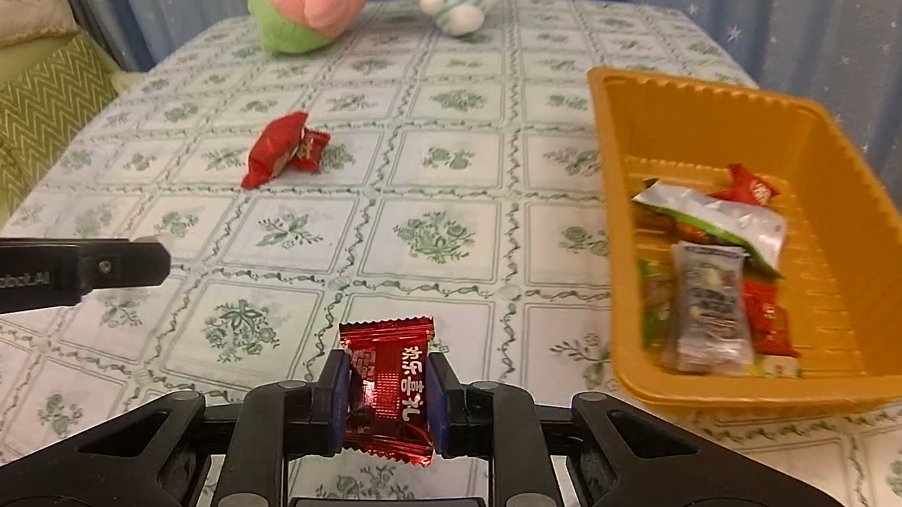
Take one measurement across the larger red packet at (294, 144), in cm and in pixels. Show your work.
Physical size ≈ 6.9 cm
Opposite edges: (247, 157), (330, 135)
Size in the image = √((330 − 247)² + (157 − 135)²) = 86 px
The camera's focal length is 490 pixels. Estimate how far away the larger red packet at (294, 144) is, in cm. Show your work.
Distance = focal length × physical size ÷ size in the image = 490 × 6.9 ÷ 86 = 39.3 cm
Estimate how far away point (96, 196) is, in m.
0.413
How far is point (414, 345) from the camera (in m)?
0.140
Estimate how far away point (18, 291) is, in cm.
10.8
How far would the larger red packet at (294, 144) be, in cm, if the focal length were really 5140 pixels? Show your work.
Distance = focal length × physical size ÷ size in the image = 5140 × 6.9 ÷ 86 = 412.4 cm
